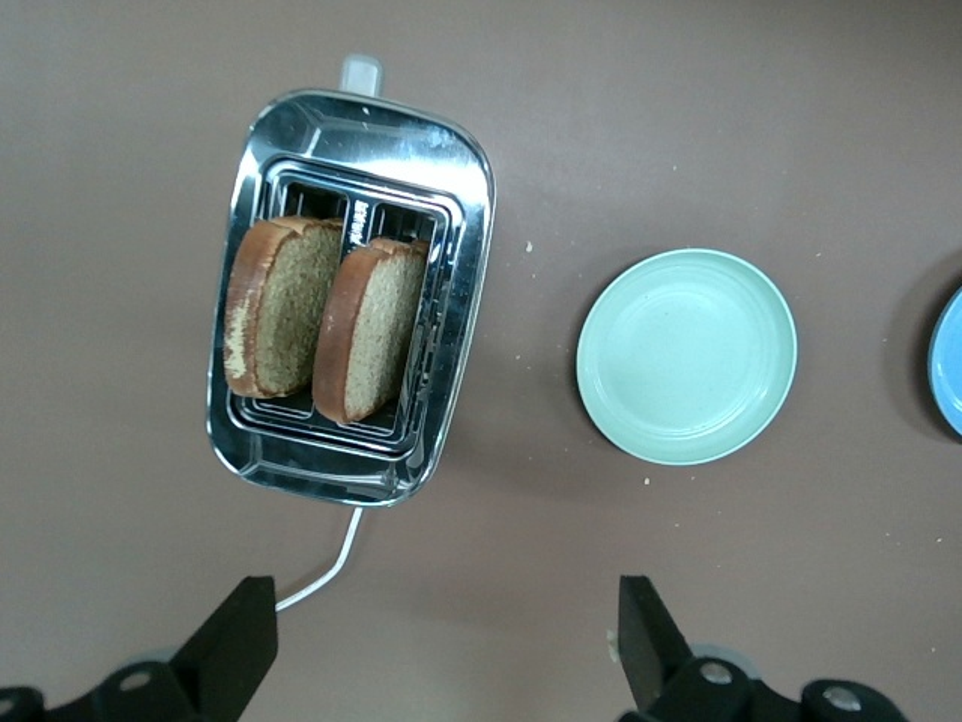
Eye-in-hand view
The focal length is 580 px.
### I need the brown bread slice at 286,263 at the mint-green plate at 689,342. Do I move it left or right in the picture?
right

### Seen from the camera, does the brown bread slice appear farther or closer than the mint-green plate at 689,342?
closer

